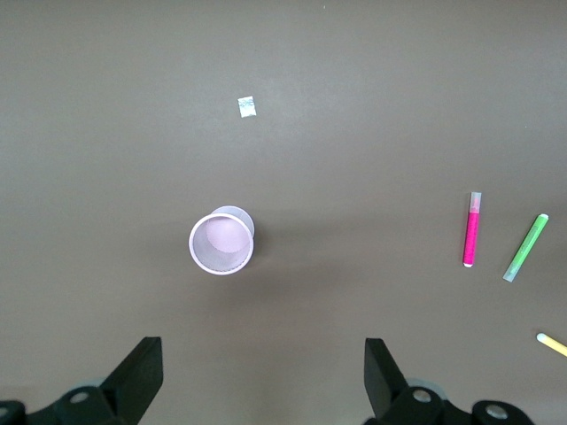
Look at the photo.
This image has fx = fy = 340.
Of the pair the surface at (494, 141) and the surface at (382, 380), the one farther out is the surface at (494, 141).
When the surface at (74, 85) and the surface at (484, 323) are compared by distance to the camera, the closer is the surface at (74, 85).
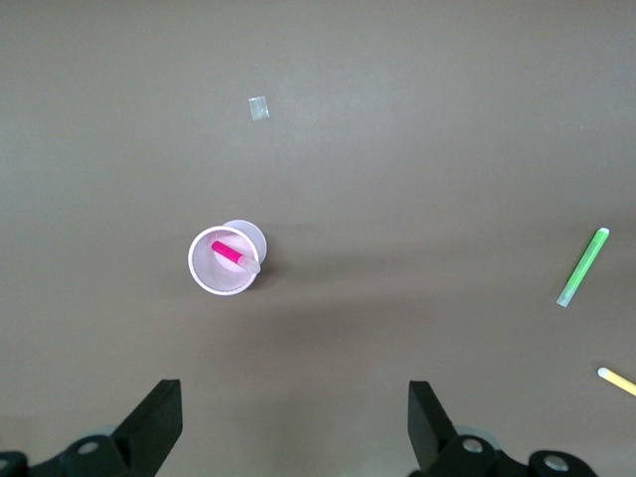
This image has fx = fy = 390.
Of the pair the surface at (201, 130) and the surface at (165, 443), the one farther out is the surface at (201, 130).
